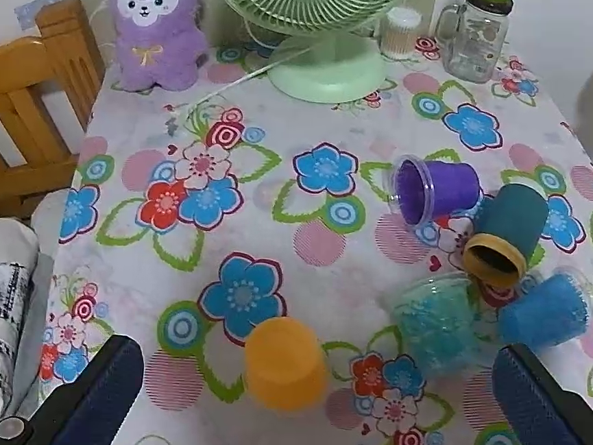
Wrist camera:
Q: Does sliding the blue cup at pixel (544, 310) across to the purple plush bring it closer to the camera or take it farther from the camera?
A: Farther.
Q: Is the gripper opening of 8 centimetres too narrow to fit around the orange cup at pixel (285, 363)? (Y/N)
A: N.
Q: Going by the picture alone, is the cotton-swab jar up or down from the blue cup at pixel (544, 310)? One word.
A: Up.
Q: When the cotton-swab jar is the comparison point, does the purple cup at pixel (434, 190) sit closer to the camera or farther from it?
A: Closer.
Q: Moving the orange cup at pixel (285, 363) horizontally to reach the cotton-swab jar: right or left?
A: Right.
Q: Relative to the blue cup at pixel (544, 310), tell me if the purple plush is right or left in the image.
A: Left.
